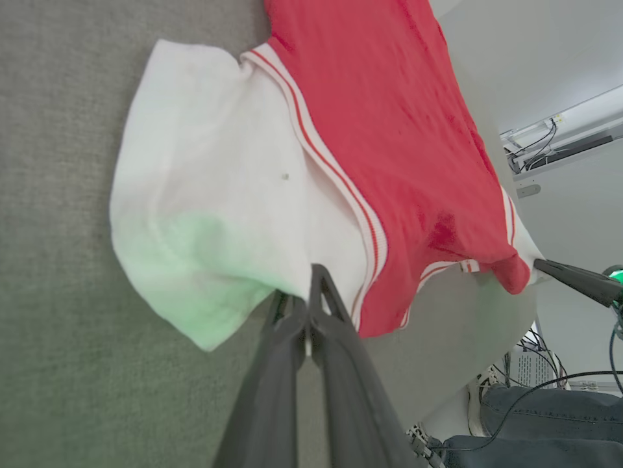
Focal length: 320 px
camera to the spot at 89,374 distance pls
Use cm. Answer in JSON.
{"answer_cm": 11}

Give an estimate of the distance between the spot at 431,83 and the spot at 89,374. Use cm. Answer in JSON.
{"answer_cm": 35}

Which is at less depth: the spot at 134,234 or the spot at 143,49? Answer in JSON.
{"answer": "spot at 134,234"}

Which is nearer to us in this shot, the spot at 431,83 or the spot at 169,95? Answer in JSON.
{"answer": "spot at 169,95"}

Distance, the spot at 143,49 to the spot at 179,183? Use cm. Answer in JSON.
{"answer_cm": 7}

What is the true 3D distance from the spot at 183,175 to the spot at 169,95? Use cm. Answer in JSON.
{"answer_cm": 4}

